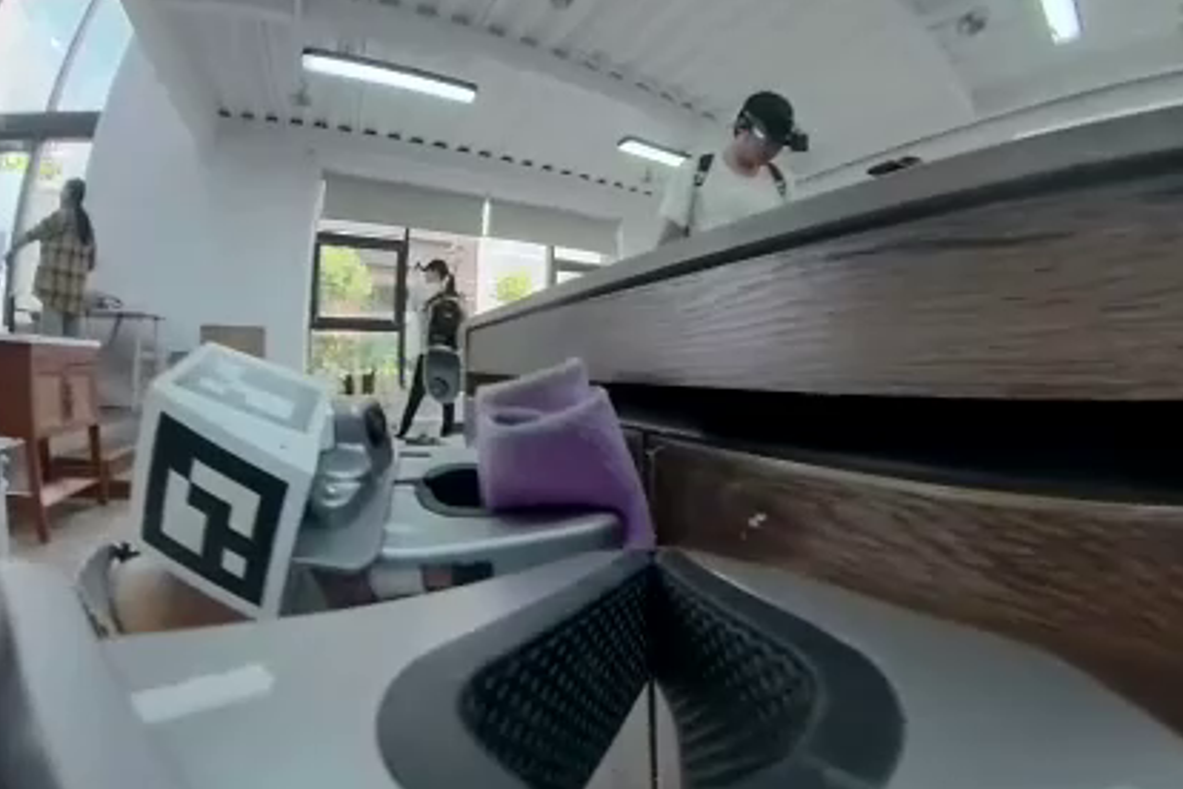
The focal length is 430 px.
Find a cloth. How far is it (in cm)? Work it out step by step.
Pixel: (555, 444)
Opposite edges: (482, 495), (626, 447)
Apparent span = √((626 - 482)² + (495 - 447)²) = 152 px
True span ≈ 6.1 cm
Depth = focal length · true span / apparent span = 430 · 6.1 / 152 = 17.3 cm
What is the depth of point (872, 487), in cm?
12.8
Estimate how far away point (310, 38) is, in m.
2.20
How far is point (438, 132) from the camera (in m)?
3.81
